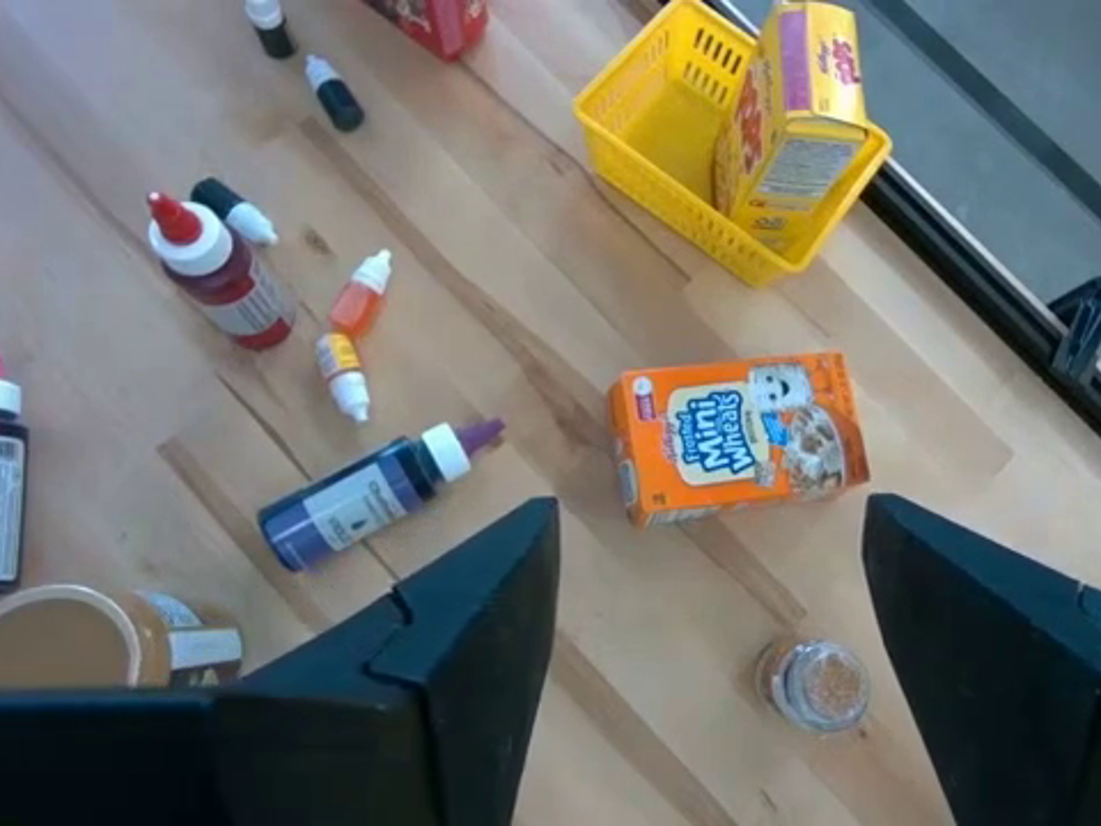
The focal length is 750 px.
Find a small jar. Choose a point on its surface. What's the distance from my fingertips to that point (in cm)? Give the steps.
Where the fingertips would meet: pixel (732, 533), depth: about 10.9 cm
Small jar: pixel (815, 680), depth: about 33.4 cm
Forward = object depth - fingertip depth = 33.4 - 10.9 = 22.5 cm
Right of the fingertips: about 5.9 cm
Down from the fingertips: about 10.5 cm
Straight-line distance = sqrt(forward^2 + right^2 + down^2) = sqrt(22.5^2 + 5.9^2 + 10.5^2) = 25.5 cm
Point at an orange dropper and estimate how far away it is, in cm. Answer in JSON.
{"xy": [361, 292], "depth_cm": 39.1}
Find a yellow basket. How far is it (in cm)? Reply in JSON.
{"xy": [664, 115], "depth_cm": 46.7}
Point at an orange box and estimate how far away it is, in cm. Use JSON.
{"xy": [737, 437], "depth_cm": 37.6}
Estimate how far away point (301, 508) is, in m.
0.339
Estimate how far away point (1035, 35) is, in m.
1.747
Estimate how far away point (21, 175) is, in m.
0.395
